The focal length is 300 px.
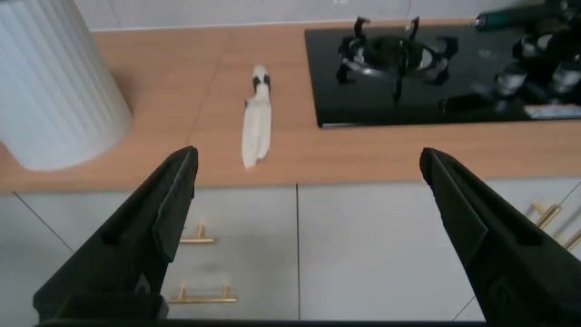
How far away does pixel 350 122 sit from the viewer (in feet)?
1.474

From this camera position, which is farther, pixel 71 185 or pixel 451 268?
pixel 451 268

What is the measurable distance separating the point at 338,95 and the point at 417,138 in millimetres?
152

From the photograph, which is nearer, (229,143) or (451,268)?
(229,143)

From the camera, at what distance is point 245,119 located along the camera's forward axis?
17.73 inches

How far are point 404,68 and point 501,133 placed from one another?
20.7 cm

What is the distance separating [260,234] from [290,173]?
17.4 cm

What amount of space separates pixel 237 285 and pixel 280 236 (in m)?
0.236

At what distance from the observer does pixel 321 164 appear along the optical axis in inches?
15.27

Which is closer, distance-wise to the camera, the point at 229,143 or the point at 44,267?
the point at 229,143

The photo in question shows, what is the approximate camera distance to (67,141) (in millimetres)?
373

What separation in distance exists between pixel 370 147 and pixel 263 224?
20.9cm

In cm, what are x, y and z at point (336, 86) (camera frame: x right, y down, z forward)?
(8.5, -13.7, 52.8)

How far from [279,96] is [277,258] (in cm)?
30.7

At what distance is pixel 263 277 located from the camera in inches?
25.05

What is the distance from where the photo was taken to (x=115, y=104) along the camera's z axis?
423mm

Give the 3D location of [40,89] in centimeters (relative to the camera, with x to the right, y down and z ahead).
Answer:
(-27.9, -8.3, 32.8)

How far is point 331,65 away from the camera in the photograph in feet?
1.934

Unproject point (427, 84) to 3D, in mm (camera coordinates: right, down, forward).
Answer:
(251, -144, 533)

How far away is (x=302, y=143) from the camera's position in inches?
16.53

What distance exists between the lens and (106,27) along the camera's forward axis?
2.729 feet
